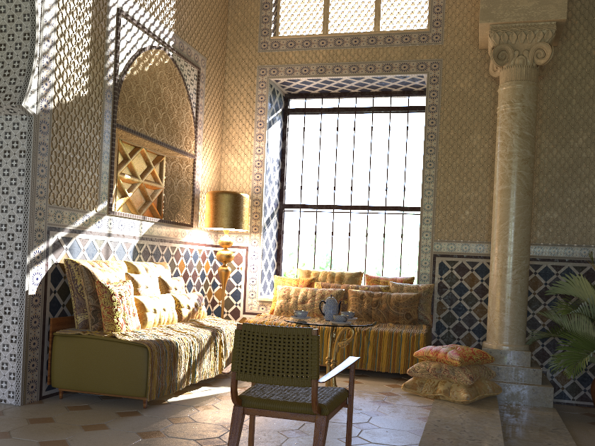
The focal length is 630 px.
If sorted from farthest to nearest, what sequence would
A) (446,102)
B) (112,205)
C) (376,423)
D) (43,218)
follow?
(446,102)
(112,205)
(43,218)
(376,423)

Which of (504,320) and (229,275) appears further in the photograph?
(229,275)

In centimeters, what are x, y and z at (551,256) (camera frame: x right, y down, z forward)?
(406, 54, 991)

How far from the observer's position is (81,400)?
6996 millimetres

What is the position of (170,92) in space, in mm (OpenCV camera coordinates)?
(-1928, -1985, 9772)

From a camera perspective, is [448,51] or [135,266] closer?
[135,266]

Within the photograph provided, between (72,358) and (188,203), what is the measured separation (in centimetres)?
406

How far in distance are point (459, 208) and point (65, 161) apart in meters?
6.17

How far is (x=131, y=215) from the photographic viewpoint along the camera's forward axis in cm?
867

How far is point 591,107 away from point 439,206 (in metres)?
2.79

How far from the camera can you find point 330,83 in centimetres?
1154

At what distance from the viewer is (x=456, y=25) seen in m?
10.6

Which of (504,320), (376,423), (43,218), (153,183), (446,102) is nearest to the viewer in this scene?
(376,423)

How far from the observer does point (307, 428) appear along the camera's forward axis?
20.3ft

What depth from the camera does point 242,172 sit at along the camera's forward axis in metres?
11.5

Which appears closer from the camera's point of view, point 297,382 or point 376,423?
point 297,382

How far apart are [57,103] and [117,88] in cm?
122

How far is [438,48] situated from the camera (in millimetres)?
10695

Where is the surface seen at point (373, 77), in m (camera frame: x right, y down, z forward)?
(1.32, -2.52, 11.06)

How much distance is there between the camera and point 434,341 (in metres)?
10.3

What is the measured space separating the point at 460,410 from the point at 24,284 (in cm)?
514

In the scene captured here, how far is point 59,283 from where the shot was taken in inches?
286

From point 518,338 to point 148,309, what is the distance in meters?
5.35
